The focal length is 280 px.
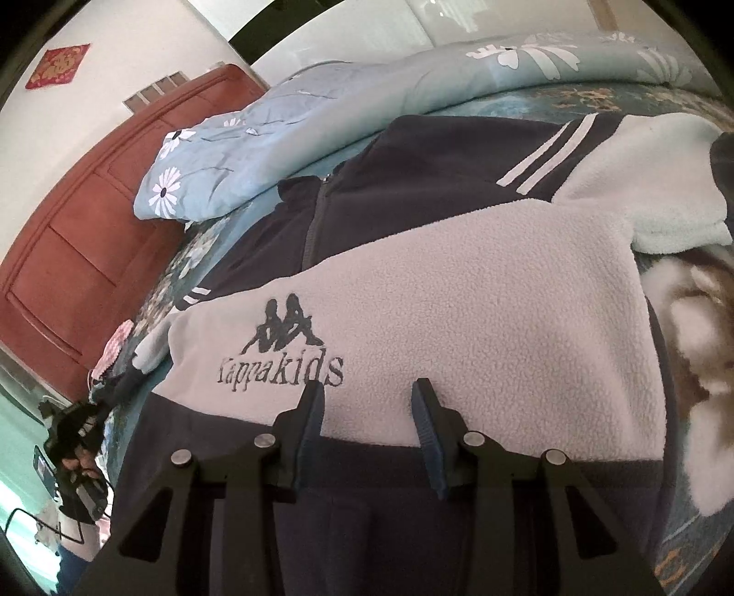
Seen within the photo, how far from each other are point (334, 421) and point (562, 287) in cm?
11.3

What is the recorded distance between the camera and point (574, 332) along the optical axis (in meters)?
0.081

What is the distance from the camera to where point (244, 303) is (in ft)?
0.744

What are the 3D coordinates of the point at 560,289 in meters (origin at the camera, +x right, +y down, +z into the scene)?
(0.076, -0.010, 0.091)

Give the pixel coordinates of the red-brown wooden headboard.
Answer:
[82,220]

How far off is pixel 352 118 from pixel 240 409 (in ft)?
1.495

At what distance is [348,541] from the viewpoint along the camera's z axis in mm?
82

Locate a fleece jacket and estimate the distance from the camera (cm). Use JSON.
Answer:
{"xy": [482, 293], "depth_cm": 11.3}

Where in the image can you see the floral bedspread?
[596, 98]

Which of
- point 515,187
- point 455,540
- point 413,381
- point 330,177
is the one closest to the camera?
point 455,540

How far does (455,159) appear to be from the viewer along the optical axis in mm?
182

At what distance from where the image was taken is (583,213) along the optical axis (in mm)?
95

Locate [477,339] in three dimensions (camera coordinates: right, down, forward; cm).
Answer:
(4.4, 1.0, 10.6)

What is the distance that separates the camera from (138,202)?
2.060 feet

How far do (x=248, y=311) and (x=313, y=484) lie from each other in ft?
0.507

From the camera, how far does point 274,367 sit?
0.537 feet

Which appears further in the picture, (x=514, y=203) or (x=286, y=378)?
(x=286, y=378)

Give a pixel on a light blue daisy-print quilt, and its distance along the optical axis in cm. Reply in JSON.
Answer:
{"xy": [257, 142], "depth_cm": 66.6}

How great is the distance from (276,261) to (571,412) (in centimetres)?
24.8

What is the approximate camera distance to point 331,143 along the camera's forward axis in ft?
1.397

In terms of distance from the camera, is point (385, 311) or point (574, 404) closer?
point (574, 404)
